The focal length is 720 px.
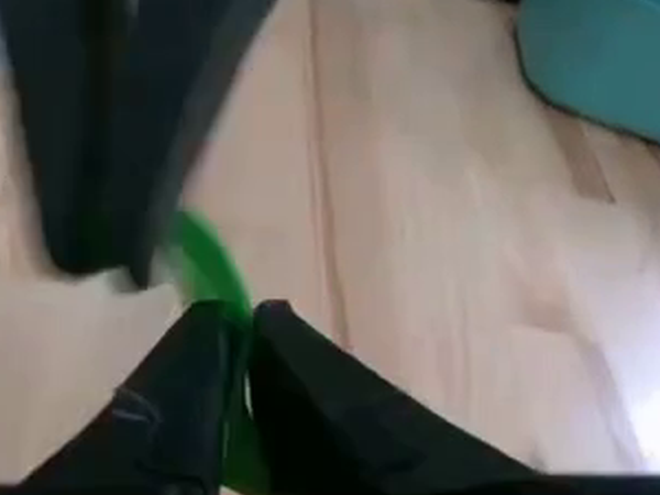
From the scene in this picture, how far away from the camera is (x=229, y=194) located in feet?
1.001

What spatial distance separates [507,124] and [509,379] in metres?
0.177

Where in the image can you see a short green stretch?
(205, 267)

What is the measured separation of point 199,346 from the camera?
3.38 inches

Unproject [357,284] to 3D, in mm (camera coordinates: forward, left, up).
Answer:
(299, -9, -15)

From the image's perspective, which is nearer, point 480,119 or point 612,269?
point 612,269

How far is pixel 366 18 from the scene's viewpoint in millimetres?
453

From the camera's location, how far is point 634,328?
13.70 inches

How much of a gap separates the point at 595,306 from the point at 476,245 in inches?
2.23

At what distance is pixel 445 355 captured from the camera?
29.3 centimetres

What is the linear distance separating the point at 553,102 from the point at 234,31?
0.402 metres

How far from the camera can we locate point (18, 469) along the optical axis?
197 mm

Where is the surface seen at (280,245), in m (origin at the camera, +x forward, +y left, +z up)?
(0.297, 0.021, 0.001)

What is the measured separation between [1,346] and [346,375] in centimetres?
17.4

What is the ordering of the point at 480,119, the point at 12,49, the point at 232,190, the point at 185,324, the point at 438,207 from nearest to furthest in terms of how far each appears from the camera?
the point at 12,49 → the point at 185,324 → the point at 232,190 → the point at 438,207 → the point at 480,119

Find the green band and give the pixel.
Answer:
[232,401]

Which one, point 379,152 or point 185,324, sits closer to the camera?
point 185,324

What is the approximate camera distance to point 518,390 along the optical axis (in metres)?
0.296

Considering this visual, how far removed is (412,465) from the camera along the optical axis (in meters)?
0.065
